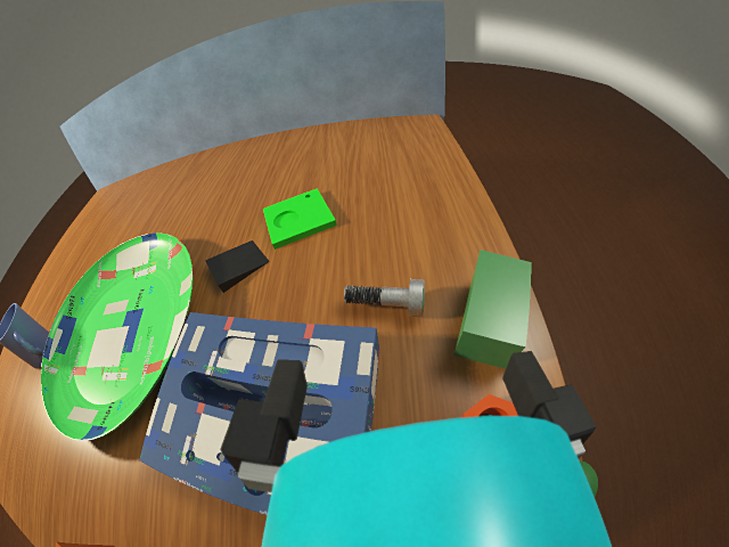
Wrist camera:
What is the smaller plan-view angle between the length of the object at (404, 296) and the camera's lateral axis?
8°

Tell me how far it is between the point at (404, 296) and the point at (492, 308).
0.069 m

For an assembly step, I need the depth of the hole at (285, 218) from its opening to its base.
0.004 m

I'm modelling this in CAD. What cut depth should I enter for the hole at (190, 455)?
0.004 m

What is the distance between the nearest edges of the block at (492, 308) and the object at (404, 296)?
0.032 m

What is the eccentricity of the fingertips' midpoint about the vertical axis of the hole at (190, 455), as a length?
0.147 m

